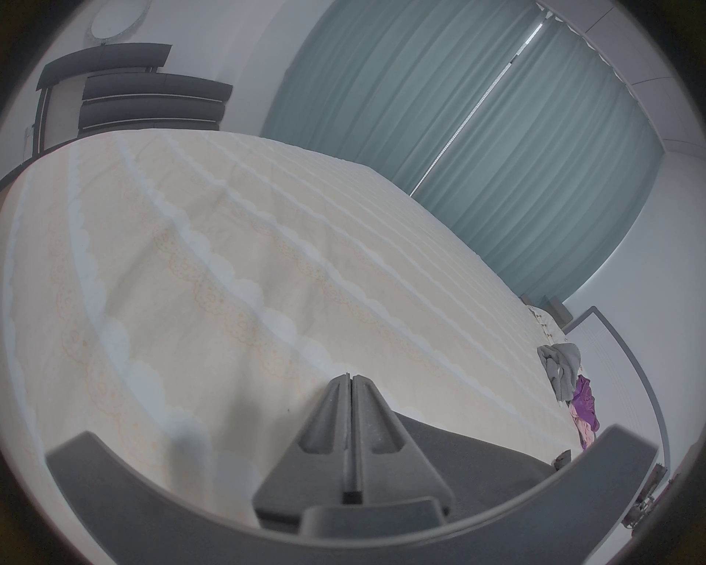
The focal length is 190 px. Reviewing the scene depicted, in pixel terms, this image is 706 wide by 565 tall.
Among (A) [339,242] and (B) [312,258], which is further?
(A) [339,242]

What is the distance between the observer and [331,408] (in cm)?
6.9

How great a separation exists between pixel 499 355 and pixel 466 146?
1460 millimetres

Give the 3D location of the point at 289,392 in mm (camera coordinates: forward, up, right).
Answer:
(90, -59, -34)

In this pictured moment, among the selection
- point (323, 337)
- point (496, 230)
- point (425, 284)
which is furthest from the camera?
point (496, 230)

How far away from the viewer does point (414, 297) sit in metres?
0.229

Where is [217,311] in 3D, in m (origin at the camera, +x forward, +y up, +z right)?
(0.096, -0.017, -0.079)

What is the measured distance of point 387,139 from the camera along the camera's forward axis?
1250 mm

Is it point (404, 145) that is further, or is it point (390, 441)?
point (404, 145)

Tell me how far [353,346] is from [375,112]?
173.0cm

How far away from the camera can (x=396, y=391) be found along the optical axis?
125mm

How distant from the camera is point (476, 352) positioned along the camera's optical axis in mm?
225

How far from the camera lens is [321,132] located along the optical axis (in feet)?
4.599

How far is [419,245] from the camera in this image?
39.7cm

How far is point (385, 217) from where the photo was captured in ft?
1.320

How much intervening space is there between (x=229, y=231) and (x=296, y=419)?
5.77 inches

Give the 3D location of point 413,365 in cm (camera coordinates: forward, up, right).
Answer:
(15.1, -7.1, 5.2)

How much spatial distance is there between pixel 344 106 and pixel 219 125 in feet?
3.677

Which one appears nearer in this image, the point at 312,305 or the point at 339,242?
the point at 312,305

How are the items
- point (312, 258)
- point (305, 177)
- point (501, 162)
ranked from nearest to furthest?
point (312, 258) < point (305, 177) < point (501, 162)

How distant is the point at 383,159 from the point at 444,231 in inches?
36.27

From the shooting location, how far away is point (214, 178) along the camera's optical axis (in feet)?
0.586

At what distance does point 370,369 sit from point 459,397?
0.104 meters
